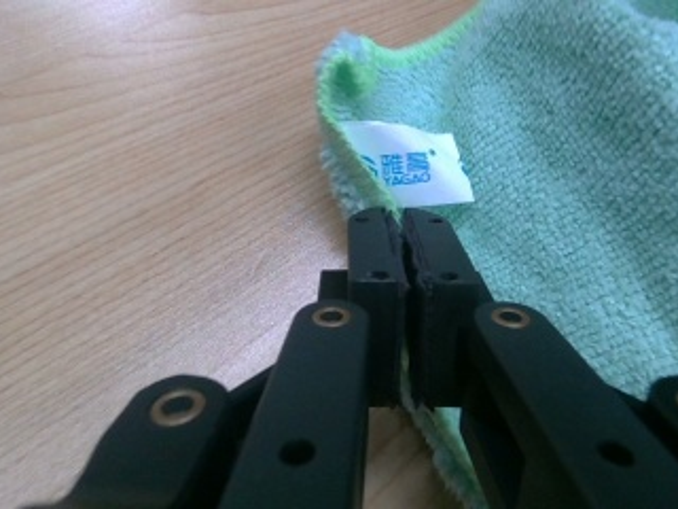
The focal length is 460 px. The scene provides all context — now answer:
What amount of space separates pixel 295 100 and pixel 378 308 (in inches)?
3.36

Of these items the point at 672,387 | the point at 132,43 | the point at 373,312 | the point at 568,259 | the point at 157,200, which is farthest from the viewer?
the point at 132,43

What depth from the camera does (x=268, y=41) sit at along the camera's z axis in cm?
15.0

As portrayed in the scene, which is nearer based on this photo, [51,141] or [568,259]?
[568,259]

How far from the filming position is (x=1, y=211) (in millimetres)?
119

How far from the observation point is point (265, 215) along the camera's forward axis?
12.3 cm

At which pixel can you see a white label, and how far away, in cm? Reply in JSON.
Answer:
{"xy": [407, 172], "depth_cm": 11.0}

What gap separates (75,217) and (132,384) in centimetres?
4.7

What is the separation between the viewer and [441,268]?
80 mm

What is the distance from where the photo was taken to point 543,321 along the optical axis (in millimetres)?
69

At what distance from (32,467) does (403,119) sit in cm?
11.4

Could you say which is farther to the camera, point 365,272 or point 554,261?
point 554,261

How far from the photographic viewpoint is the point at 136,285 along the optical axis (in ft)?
0.370

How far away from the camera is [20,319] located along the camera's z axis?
0.355 feet

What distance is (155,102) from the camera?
0.137 m

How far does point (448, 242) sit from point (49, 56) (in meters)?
0.134

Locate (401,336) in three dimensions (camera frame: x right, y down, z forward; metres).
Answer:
(0.011, 0.014, 0.080)

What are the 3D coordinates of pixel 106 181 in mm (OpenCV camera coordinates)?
(-61, -19, 125)
